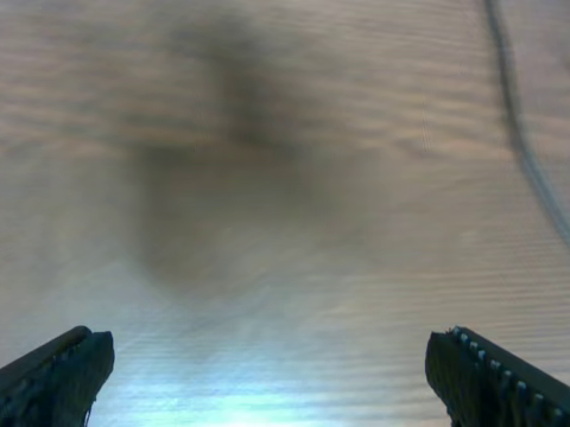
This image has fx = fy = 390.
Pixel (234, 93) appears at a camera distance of 24.7 cm.
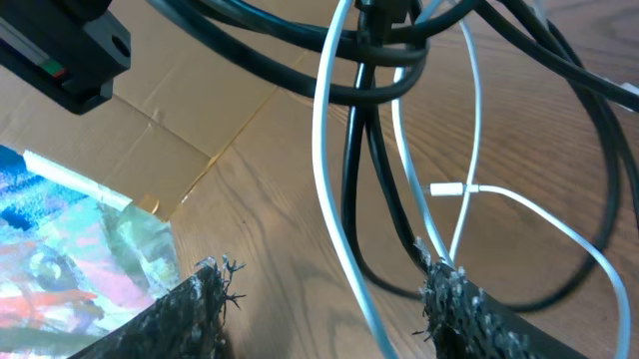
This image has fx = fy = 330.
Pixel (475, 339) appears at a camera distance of 6.4 cm.
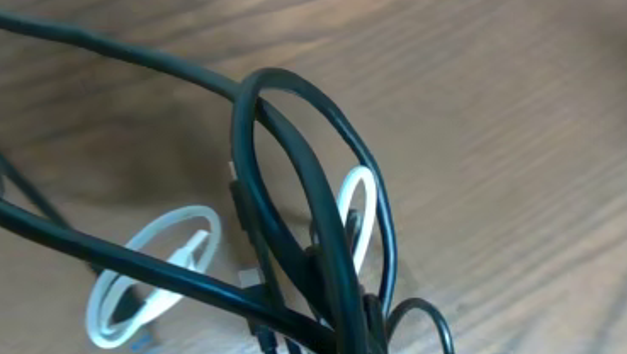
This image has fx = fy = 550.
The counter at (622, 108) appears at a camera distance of 31.1 cm.
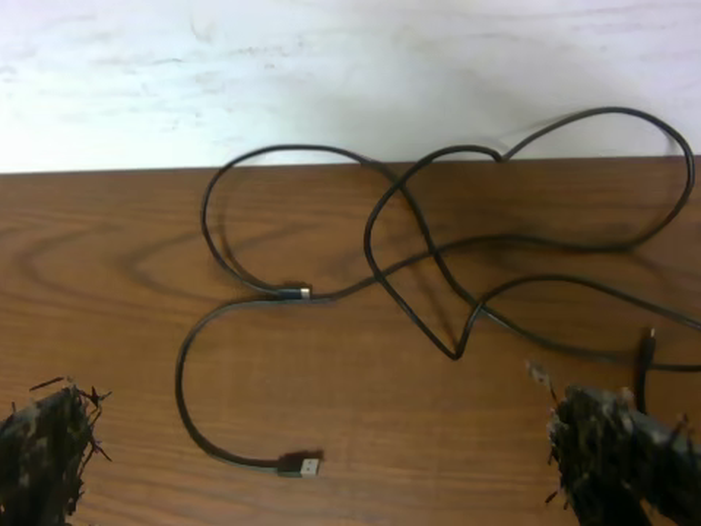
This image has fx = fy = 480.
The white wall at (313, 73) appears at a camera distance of 34.8 cm.
